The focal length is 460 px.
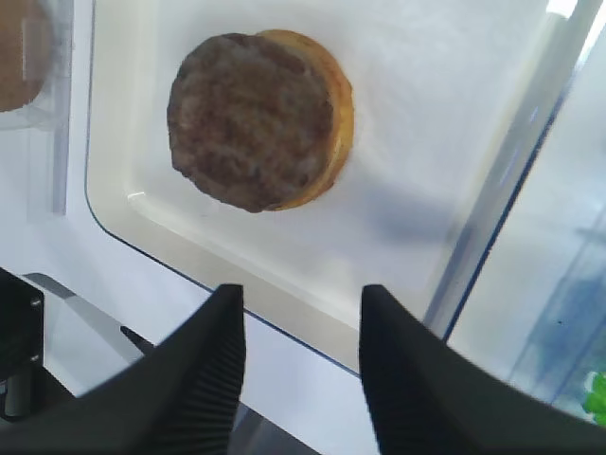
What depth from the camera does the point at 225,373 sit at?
0.098 meters

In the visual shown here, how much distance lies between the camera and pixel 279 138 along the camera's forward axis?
22.1 cm

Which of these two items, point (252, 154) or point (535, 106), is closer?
point (535, 106)

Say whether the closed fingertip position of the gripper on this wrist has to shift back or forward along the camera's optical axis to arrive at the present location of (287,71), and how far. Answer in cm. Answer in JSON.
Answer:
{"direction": "forward", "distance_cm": 8.7}

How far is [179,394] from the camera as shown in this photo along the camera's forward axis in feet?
0.224

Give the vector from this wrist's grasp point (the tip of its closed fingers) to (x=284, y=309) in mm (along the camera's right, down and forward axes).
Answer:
(-12, 34, 160)

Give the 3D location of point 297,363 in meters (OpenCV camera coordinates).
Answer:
(-0.005, 0.098, 0.304)

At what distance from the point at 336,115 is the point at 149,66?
0.455 feet

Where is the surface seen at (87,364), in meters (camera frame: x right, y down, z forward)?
(-0.220, 0.152, 0.470)

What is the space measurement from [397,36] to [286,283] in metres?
0.156

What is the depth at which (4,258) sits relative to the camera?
44.0 centimetres

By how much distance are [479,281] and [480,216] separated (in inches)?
1.37

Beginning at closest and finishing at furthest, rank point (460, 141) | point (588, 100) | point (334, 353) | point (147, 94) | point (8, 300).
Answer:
1. point (588, 100)
2. point (460, 141)
3. point (334, 353)
4. point (147, 94)
5. point (8, 300)

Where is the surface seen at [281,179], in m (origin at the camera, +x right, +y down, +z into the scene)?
(-0.012, -0.017, 0.226)

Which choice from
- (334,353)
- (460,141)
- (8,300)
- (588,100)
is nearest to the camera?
(588,100)

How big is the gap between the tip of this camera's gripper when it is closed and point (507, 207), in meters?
0.127

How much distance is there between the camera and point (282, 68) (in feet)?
0.688

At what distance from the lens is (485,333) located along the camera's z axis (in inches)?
9.52

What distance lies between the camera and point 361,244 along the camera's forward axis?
0.258m

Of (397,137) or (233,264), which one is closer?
(397,137)

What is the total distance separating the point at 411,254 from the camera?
0.246 m

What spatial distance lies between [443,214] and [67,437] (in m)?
0.204

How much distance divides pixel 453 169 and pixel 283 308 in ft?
0.427

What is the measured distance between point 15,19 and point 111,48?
70 mm

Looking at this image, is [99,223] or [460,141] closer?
[460,141]

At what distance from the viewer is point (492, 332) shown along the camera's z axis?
0.240 metres

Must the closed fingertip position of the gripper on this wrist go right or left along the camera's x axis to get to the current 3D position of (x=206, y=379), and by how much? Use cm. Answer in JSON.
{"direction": "left", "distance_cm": 1.7}
